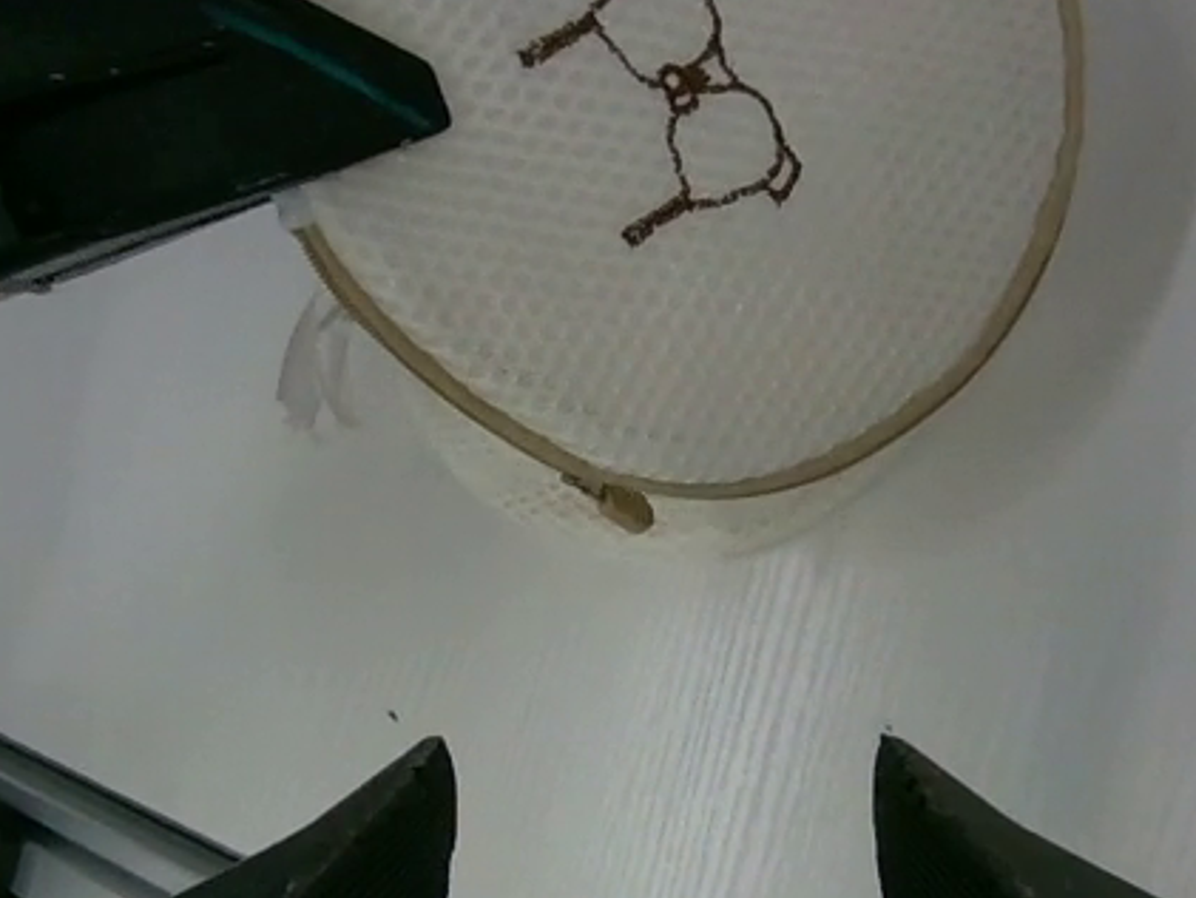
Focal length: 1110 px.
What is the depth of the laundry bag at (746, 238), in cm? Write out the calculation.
Real span ≈ 15.4 cm
Endpoints: (299, 238), (1058, 238)
Span in the image = 1058 − 299 = 759 px
Distance = focal length × real span ÷ span in the image = 1110 × 15.4 ÷ 759 = 22.5 cm
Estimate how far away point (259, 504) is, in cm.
38.3
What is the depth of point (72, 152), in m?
0.177
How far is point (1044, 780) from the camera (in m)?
0.280
